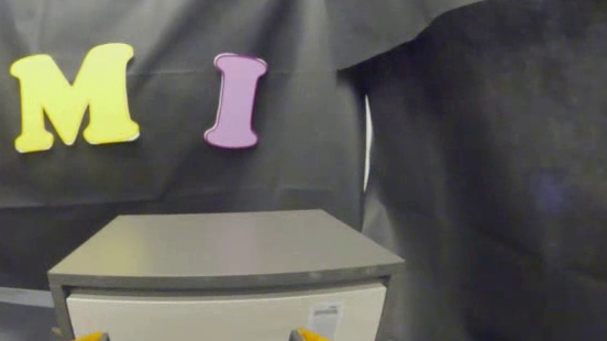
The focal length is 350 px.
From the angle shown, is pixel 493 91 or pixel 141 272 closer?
pixel 141 272

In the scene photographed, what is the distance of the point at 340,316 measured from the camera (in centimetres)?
32.9

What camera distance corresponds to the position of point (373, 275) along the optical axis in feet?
1.131

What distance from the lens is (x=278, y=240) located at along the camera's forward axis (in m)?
0.432

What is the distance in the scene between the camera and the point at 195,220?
54.2cm

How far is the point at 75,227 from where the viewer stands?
81.2 cm

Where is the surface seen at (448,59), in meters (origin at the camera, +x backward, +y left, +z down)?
(-0.668, -0.320, -0.263)

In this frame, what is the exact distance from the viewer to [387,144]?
891 millimetres

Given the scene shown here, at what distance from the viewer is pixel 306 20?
0.960m

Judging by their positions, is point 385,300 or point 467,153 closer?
point 385,300

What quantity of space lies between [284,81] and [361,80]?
0.217 metres

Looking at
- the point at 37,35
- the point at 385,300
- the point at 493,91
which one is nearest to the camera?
the point at 385,300

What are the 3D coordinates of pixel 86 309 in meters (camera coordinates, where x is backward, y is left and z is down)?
(-0.244, 0.183, 0.141)

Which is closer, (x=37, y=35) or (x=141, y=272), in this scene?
(x=141, y=272)

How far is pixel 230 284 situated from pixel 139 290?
8.4 cm

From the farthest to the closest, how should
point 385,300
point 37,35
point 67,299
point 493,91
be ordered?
1. point 37,35
2. point 493,91
3. point 385,300
4. point 67,299

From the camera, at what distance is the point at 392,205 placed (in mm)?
892

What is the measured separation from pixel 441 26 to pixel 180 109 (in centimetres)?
69.1

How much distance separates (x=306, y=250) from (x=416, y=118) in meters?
0.537

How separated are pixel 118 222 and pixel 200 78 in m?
0.548

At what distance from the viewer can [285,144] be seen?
0.963 metres

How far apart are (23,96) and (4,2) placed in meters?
0.395

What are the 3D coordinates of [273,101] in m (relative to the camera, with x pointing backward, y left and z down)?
(-0.962, 0.077, -0.217)
